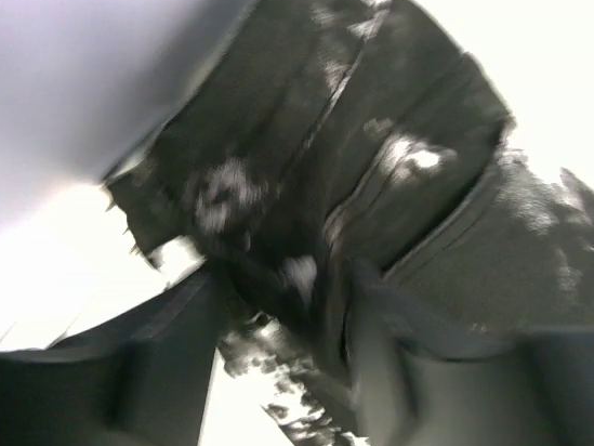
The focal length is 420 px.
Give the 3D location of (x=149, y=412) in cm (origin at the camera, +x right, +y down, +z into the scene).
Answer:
(-2.6, 3.3, 7.5)

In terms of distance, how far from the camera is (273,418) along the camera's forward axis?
0.838 feet

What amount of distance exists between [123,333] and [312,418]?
20.3cm

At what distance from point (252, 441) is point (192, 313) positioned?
20.3cm

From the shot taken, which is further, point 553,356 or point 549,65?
point 549,65

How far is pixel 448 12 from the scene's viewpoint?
240mm

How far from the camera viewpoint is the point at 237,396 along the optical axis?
0.261 meters

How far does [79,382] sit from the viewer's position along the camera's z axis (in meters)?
0.051

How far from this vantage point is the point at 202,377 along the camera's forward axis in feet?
0.368

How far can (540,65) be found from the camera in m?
0.249

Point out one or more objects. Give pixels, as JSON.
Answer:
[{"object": "trousers", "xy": [395, 166]}]

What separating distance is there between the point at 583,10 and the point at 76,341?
31.1 centimetres

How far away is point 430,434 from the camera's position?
0.060 m

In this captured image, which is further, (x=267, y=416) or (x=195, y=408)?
(x=267, y=416)

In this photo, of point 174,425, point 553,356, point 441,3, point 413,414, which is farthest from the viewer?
point 441,3

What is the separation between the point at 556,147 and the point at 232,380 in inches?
9.66

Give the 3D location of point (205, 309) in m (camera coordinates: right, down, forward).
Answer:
(-0.024, 0.023, 0.113)

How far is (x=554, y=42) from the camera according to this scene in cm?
24.8
